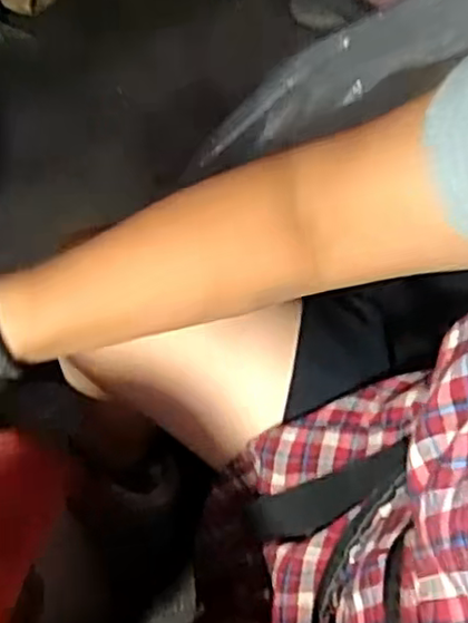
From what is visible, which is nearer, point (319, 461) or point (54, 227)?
point (319, 461)

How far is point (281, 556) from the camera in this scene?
47.3 cm

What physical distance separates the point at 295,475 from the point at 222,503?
10.5 cm

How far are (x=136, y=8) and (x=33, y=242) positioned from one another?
0.62 metres

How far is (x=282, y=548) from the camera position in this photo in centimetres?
47.5

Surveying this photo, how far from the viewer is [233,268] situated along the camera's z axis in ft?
1.31

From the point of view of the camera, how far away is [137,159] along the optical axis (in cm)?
129.7

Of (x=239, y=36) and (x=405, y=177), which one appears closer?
(x=405, y=177)

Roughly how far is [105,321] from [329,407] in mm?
166

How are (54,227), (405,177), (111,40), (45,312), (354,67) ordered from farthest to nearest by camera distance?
(111,40)
(54,227)
(354,67)
(45,312)
(405,177)

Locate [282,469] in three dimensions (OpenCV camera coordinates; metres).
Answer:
(0.033, 0.105, 0.481)

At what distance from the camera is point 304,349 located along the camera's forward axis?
0.51 m

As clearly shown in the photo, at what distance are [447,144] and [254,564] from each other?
1.336 feet

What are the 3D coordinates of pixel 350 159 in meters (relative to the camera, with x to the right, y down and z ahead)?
(0.062, -0.081, 0.372)

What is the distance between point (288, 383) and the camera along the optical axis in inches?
20.02

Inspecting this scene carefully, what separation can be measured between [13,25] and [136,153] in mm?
451

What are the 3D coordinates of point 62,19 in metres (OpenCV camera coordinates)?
(-0.367, -0.627, 1.485)

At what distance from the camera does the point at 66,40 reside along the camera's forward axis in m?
1.51

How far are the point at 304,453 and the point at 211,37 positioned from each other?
1.31 m

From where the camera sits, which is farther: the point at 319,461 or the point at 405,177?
the point at 319,461

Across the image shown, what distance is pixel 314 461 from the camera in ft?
1.55

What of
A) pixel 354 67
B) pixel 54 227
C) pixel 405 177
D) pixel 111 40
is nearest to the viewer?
pixel 405 177

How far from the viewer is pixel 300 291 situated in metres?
0.43
